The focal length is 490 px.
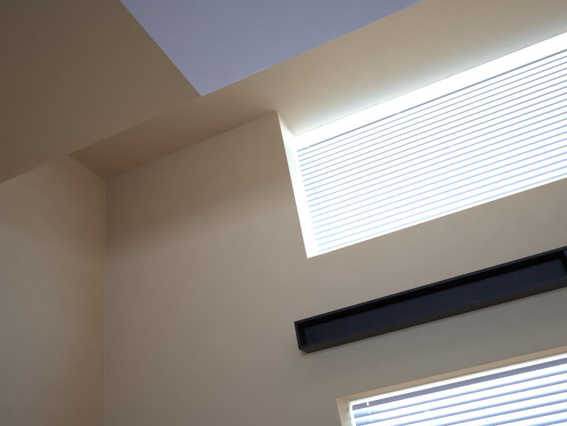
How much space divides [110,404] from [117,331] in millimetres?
648

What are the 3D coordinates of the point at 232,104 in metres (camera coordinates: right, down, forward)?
(-0.49, -1.16, 4.69)

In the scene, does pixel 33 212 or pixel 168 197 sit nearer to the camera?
pixel 33 212

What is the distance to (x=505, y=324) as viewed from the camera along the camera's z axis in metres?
3.39

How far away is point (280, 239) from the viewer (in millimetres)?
4318

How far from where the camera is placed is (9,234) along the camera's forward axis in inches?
156

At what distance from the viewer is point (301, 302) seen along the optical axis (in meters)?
4.02

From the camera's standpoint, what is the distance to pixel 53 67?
2597 millimetres

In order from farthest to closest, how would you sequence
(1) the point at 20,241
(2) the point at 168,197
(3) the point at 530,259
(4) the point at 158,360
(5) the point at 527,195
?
(2) the point at 168,197 > (4) the point at 158,360 > (1) the point at 20,241 > (5) the point at 527,195 > (3) the point at 530,259

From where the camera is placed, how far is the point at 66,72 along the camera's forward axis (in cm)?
264

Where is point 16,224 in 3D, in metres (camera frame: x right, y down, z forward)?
(-2.21, -0.01, 4.06)

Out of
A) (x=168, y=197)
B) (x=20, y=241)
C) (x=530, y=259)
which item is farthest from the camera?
(x=168, y=197)

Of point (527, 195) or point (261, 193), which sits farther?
point (261, 193)

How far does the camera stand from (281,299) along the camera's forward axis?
410cm

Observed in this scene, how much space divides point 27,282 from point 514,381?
3.83 metres

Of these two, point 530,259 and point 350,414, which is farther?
point 350,414

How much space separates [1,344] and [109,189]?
7.16 ft

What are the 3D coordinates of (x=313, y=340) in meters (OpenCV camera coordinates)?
(0.24, 0.89, 3.83)

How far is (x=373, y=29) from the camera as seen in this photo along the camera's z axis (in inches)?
164

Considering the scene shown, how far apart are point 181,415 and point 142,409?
41 centimetres

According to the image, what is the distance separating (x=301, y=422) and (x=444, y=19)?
3.50 metres

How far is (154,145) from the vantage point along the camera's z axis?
504 cm

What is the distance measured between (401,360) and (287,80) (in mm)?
2646
